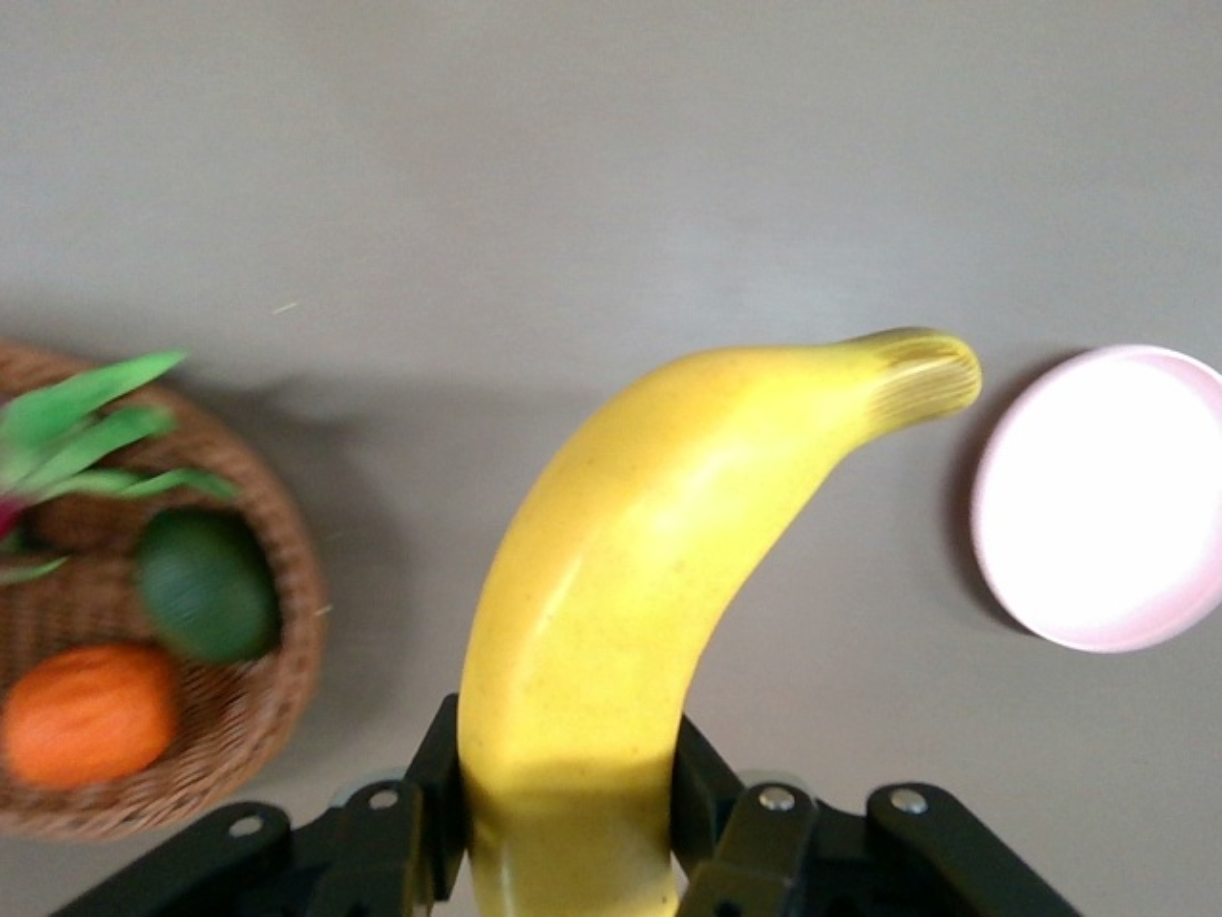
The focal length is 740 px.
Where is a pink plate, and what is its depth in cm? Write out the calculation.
Pixel: (1104, 501)
Edges: (1095, 350), (1095, 652)
Apparent size = 652 - 350 = 302 px
Real size: about 19.6 cm
Distance from the camera = focal length * real size / apparent size = 740 * 19.6 / 302 = 48.0 cm
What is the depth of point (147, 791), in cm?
38.7
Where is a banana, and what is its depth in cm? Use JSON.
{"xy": [650, 554], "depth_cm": 11.4}
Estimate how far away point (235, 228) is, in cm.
40.6
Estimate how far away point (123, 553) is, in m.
0.41
